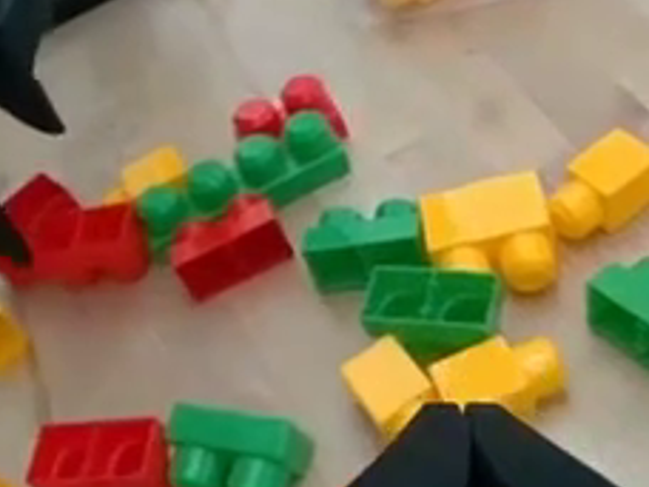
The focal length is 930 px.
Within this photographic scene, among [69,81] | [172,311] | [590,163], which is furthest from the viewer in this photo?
[69,81]

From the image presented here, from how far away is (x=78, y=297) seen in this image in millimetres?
560

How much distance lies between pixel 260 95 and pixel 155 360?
21.0cm

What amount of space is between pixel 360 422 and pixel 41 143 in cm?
34.9

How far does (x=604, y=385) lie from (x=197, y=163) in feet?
0.87

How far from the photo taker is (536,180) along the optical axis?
46.9 centimetres

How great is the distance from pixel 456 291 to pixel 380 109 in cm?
18.4

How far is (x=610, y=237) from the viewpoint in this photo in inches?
18.52

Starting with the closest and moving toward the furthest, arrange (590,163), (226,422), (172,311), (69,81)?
(226,422)
(590,163)
(172,311)
(69,81)

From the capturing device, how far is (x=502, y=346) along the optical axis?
41.3 cm

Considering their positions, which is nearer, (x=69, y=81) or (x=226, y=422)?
(x=226, y=422)

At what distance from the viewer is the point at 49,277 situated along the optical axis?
559 mm

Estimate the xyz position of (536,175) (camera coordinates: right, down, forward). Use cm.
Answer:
(11.0, -3.5, 47.1)

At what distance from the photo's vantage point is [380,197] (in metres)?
0.54

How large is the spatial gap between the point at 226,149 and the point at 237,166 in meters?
0.06

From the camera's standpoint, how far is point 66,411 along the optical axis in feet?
1.66

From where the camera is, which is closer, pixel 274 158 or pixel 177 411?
pixel 177 411

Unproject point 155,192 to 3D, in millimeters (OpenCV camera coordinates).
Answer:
(-97, -29, 543)

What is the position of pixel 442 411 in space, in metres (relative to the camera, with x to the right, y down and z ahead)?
(0.013, 0.018, 0.100)

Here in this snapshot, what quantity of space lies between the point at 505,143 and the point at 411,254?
108 mm

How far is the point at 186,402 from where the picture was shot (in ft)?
1.60

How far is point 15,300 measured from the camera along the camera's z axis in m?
0.57

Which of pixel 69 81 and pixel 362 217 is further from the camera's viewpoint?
pixel 69 81
